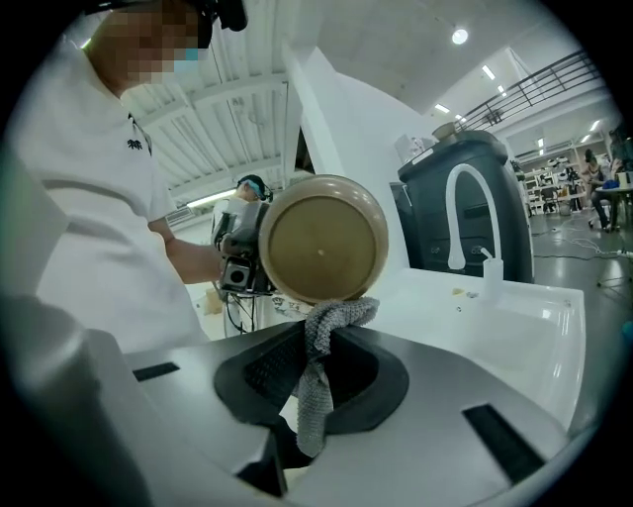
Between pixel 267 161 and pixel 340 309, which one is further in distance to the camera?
pixel 267 161

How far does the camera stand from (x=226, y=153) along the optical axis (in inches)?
75.94

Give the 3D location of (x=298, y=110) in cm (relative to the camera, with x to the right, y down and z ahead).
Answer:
(-22.1, -163.3, 137.8)

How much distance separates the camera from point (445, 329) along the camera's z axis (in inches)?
12.61

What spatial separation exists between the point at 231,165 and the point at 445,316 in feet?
10.707

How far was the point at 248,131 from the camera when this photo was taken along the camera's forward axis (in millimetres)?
1651

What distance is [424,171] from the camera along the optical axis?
611mm

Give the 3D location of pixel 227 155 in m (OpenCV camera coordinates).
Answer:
(-1.448, -1.520, 1.993)

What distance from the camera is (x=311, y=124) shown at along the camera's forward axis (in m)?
0.809

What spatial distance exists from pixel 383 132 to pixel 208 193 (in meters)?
3.384

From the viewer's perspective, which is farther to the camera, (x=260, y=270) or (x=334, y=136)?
(x=334, y=136)

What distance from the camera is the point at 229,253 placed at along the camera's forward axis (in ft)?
0.617

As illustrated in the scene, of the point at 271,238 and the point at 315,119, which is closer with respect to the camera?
the point at 271,238

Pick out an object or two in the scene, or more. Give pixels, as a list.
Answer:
- grey knitted cloth [319,396]
- bowl [321,238]

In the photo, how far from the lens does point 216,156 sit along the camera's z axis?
1.905 meters

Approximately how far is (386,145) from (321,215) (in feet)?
7.836

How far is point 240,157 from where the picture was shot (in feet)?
7.195

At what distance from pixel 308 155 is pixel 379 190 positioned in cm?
250.1
